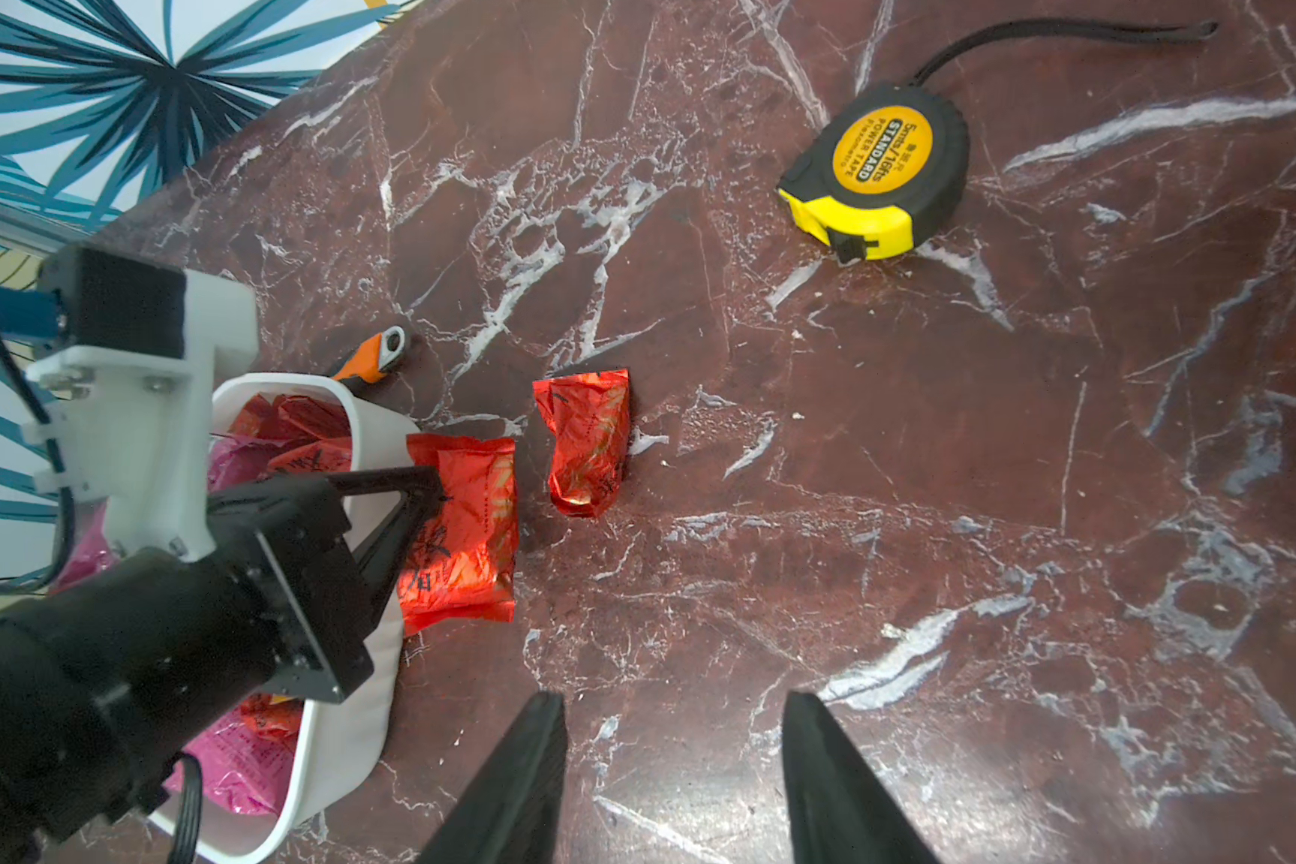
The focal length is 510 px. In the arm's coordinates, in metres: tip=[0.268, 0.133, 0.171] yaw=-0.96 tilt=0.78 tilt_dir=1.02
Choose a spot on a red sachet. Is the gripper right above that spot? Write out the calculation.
Red sachet: at (584, 409)
Where the gripper would land: (797, 625)
Offset right in the image ≈ -0.103 m
Offset up in the image ≈ 0.101 m
Image right, in the arm's axes = (cos(yaw), sin(yaw)) = (cos(-0.96), sin(-0.96)) = (0.574, -0.819)
Image up, in the arm's axes = (-sin(yaw), cos(yaw)) = (0.819, 0.574)
Move = offset right × image right + offset up × image up = -0.103 × (0.574, -0.819) + 0.101 × (0.819, 0.574) = (0.024, 0.142) m
Target = tip + move = (0.268, 0.133) + (0.024, 0.142) = (0.292, 0.275) m
Length of the move = √(0.024² + 0.142²) = 0.144 m
Lined up (within 0.02 m)? 0.144 ≥ 0.02, so no
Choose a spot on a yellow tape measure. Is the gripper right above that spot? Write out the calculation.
Yellow tape measure: at (874, 184)
Where the gripper would land: (797, 625)
Offset right in the image ≈ 0.050 m
Offset up in the image ≈ 0.179 m
Image right, in the arm's axes = (cos(yaw), sin(yaw)) = (cos(-0.96), sin(-0.96)) = (0.574, -0.819)
Image up, in the arm's axes = (-sin(yaw), cos(yaw)) = (0.819, 0.574)
Move = offset right × image right + offset up × image up = 0.050 × (0.574, -0.819) + 0.179 × (0.819, 0.574) = (0.175, 0.062) m
Target = tip + move = (0.268, 0.133) + (0.175, 0.062) = (0.443, 0.195) m
Length of the move = √(0.175² + 0.062²) = 0.186 m
Lined up (within 0.02 m)? 0.186 ≥ 0.02, so no
